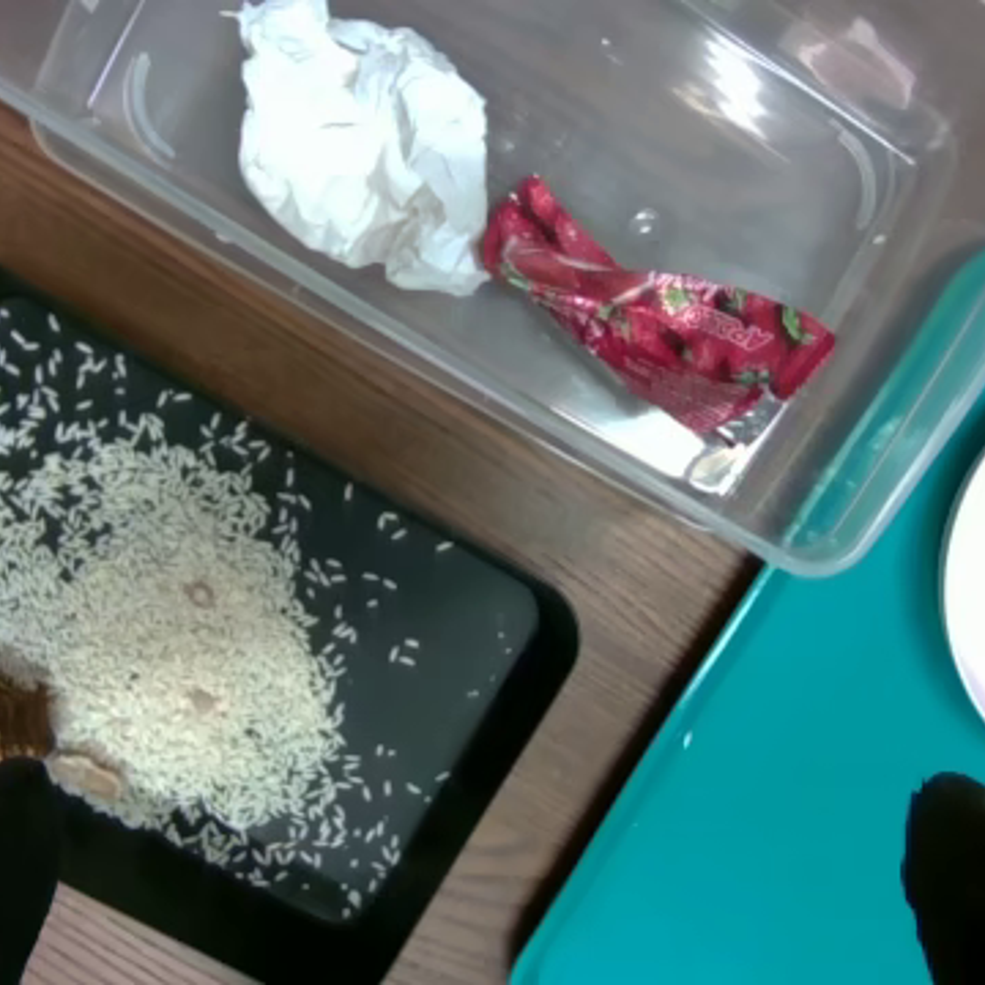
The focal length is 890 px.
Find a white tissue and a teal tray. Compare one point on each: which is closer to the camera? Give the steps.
White tissue: pixel (365, 110), depth ≈ 30.5 cm
Teal tray: pixel (731, 887), depth ≈ 37.9 cm
Depths: 30.5 < 37.9
Closer: white tissue
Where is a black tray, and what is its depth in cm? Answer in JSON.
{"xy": [458, 712], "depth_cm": 36.6}
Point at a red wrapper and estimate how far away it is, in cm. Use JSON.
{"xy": [707, 346], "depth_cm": 30.8}
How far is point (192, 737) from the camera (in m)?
0.357
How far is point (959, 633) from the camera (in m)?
0.361
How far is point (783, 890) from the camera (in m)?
0.381
